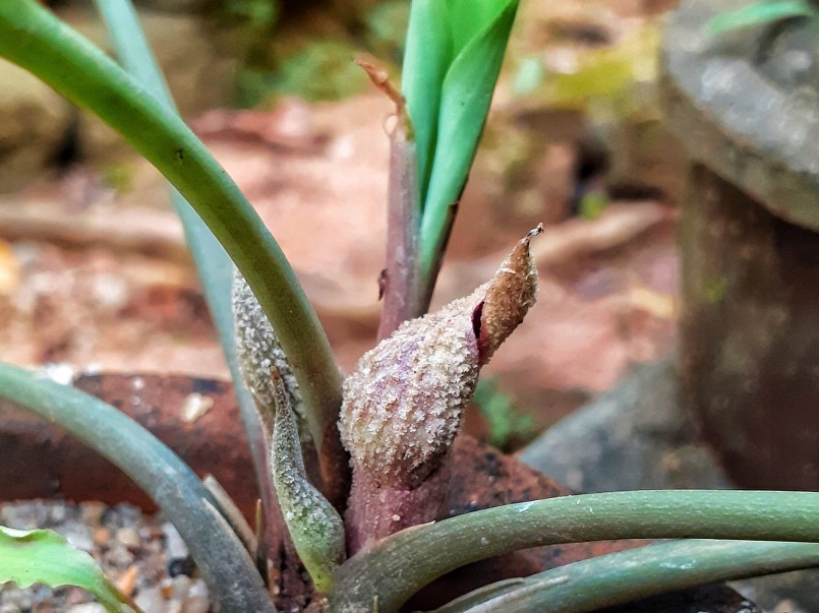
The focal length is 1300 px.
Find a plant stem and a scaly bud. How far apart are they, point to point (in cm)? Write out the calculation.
Plant stem: pixel (144, 71), depth: about 21.2 cm
Scaly bud: pixel (428, 379), depth: about 17.8 cm
Offset in the image plane: about 6.7 cm
Depth offset = 21.2 - 17.8 = 3.4 cm
Total distance = sqrt(offset in the image plane^2 + depth offset^2) = sqrt(6.7^2 + 3.4^2) = 7.5 cm
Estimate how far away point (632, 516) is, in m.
0.164
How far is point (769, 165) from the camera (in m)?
0.242
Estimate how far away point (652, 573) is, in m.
0.186
